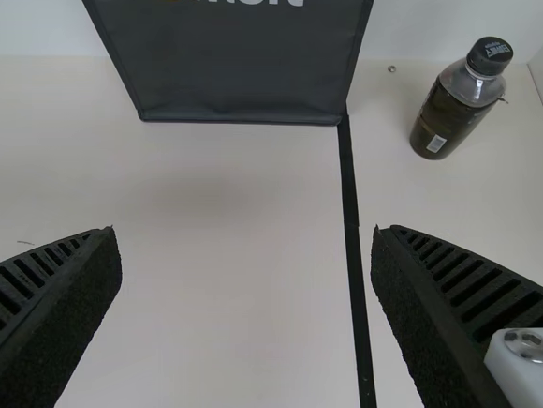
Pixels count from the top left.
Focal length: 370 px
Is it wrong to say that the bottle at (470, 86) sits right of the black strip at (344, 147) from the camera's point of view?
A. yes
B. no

B.

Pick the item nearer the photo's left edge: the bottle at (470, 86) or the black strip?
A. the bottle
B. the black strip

B.

